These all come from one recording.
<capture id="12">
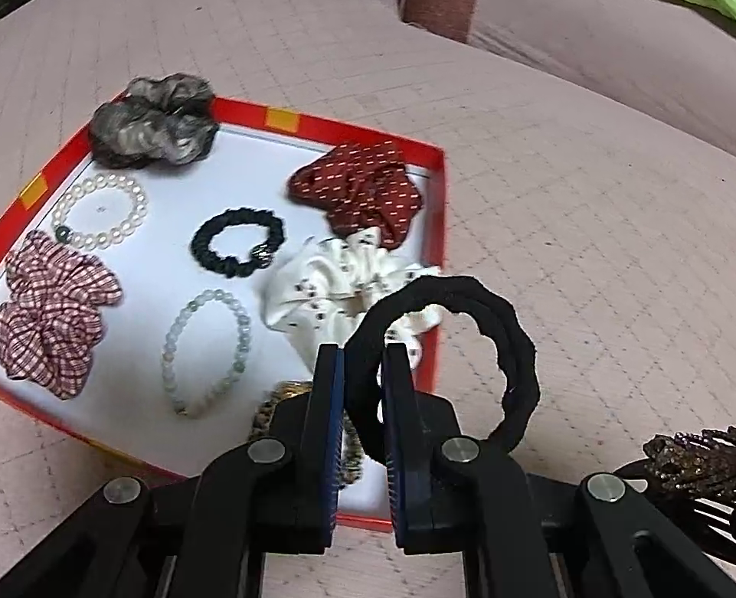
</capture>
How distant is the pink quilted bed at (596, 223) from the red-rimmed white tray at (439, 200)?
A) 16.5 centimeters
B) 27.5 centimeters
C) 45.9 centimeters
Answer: A) 16.5 centimeters
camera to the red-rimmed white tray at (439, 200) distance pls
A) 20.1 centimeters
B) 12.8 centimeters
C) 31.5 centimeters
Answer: C) 31.5 centimeters
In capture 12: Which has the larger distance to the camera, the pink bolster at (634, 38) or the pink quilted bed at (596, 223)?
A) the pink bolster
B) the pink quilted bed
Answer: A) the pink bolster
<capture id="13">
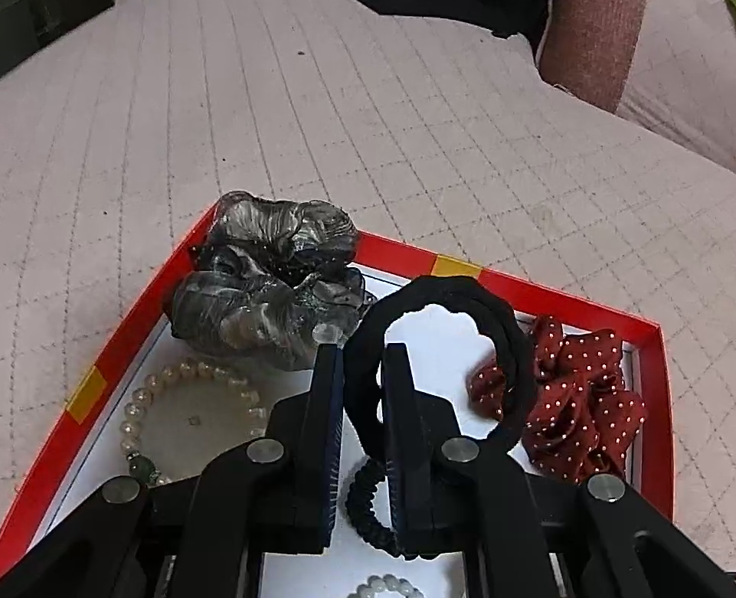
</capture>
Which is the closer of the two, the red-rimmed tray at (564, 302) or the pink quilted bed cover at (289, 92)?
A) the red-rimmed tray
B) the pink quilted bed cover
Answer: A) the red-rimmed tray
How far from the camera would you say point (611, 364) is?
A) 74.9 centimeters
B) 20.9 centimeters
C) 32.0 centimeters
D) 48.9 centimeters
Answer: B) 20.9 centimeters
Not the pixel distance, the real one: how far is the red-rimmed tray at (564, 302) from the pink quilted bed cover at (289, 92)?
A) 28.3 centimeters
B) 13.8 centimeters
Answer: A) 28.3 centimeters
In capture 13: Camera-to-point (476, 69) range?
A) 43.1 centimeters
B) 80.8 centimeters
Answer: A) 43.1 centimeters
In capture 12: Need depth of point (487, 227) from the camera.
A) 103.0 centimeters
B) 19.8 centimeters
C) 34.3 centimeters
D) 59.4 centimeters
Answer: C) 34.3 centimeters
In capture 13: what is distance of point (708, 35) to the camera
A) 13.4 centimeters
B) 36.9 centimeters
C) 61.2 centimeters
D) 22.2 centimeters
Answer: B) 36.9 centimeters
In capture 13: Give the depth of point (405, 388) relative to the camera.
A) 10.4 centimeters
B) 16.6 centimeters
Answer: A) 10.4 centimeters
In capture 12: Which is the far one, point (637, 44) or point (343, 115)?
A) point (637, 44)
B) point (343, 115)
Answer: A) point (637, 44)
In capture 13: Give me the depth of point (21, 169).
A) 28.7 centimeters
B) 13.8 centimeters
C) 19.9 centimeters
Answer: A) 28.7 centimeters
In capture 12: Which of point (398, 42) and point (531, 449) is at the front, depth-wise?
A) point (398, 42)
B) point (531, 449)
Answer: B) point (531, 449)
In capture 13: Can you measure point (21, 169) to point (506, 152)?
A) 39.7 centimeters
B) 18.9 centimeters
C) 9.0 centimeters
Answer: A) 39.7 centimeters
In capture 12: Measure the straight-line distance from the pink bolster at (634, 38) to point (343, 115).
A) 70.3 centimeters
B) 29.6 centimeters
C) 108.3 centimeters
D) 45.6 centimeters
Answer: D) 45.6 centimeters
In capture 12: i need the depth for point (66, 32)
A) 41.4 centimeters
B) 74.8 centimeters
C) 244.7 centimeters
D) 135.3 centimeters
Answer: A) 41.4 centimeters
